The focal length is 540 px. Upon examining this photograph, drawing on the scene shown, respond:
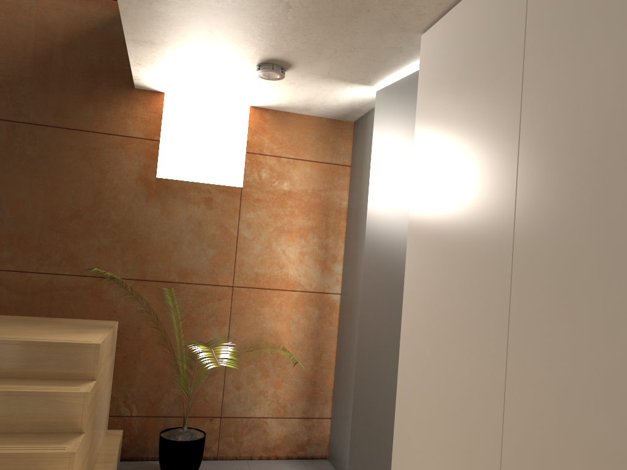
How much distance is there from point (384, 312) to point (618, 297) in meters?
1.75

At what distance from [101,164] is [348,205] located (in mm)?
1765

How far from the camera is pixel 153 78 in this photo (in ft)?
11.5

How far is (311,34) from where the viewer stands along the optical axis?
267 centimetres

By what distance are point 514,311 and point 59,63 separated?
334cm

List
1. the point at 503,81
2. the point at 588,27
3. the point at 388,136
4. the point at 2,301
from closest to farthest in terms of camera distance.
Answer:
the point at 588,27 → the point at 503,81 → the point at 388,136 → the point at 2,301

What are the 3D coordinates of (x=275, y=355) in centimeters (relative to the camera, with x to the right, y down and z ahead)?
(-27, 87, 392)

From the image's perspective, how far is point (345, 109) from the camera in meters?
3.86

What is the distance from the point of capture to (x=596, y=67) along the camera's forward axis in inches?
56.7

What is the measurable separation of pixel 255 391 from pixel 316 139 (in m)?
1.90

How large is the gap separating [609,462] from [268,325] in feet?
9.30

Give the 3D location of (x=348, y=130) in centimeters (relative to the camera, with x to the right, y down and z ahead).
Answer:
(27, -80, 414)

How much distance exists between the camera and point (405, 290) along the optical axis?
246 centimetres

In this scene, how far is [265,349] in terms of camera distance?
3907mm

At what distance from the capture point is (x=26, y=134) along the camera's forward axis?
356cm

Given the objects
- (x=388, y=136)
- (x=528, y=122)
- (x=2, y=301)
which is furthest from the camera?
(x=2, y=301)

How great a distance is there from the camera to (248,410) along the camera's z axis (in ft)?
12.7

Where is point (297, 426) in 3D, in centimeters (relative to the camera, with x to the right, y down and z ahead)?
(-12, 139, 394)

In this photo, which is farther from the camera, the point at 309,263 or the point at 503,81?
the point at 309,263

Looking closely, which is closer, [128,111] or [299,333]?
[128,111]

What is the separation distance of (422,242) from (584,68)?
1022 mm

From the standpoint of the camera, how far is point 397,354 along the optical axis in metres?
2.85
